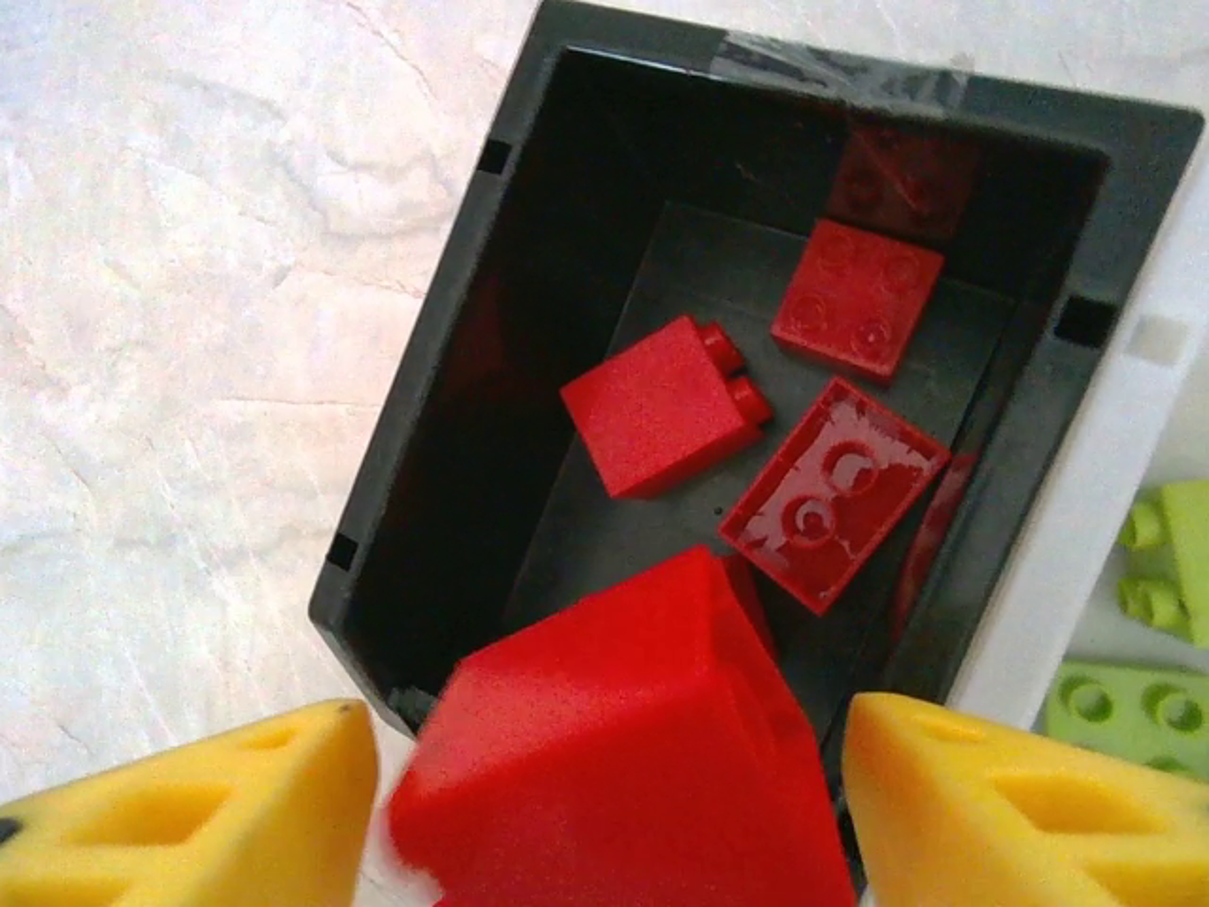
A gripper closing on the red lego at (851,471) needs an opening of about 3.1 cm.
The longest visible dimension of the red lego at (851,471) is 4.8 cm.
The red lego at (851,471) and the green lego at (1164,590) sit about 6.5 cm from each other.
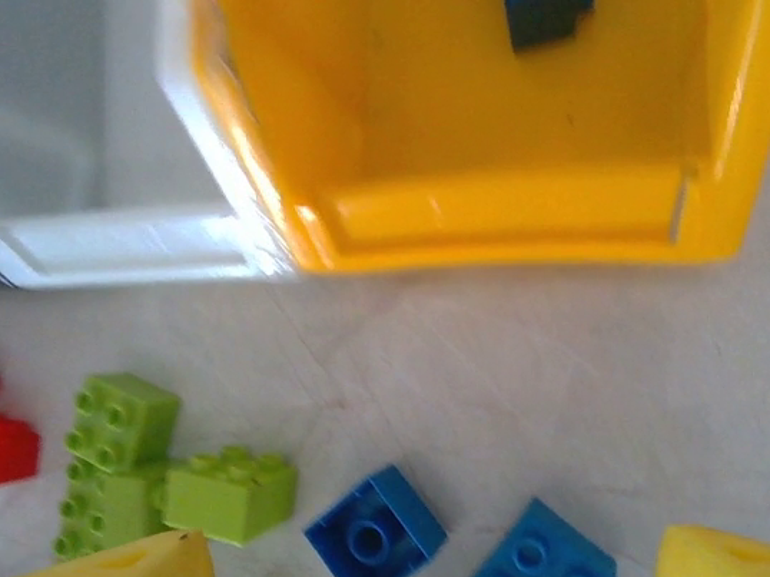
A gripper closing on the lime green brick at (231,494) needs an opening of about 4.3 cm.
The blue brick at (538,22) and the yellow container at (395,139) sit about 5.7 cm from each other.
